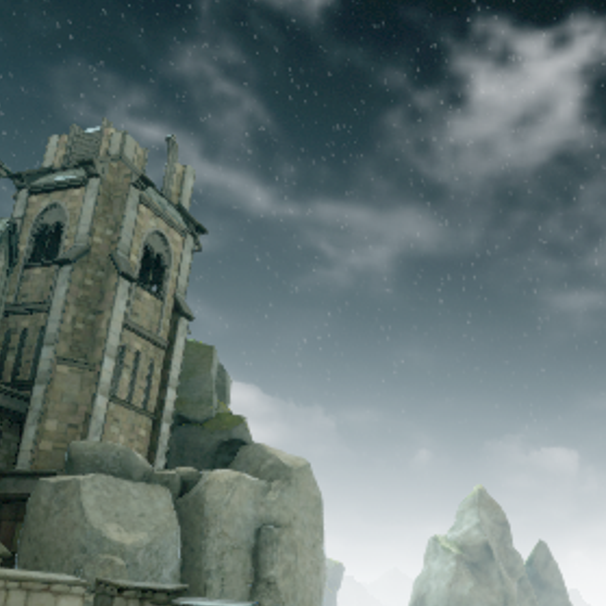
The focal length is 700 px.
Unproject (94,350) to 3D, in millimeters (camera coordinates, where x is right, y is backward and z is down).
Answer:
(-8582, -31248, 2345)

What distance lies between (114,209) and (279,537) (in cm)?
1648

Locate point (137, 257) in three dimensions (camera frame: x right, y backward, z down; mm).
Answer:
(-7252, -34309, -1684)

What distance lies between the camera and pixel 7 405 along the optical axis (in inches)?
1164

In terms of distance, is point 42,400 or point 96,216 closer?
point 42,400

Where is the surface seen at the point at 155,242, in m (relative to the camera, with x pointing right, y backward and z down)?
(-6.72, -35.74, -2.48)

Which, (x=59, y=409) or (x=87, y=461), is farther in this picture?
(x=59, y=409)

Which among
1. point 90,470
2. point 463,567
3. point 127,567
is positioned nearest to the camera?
point 127,567

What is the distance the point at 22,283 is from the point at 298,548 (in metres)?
17.1

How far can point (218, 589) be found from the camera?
2755 centimetres

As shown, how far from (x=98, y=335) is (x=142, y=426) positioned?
4653mm

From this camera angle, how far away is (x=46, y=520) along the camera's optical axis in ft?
84.3

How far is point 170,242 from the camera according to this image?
36.6m

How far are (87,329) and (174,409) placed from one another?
5500 millimetres

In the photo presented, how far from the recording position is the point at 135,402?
108 feet

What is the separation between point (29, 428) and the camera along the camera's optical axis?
29.3 meters

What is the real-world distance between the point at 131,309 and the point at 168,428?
18.7 ft

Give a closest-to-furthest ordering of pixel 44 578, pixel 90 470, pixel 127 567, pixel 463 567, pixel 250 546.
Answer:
pixel 44 578, pixel 127 567, pixel 90 470, pixel 250 546, pixel 463 567

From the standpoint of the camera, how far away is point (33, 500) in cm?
2665

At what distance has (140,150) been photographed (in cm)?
3683

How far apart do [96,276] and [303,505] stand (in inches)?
542

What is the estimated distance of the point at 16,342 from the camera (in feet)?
107
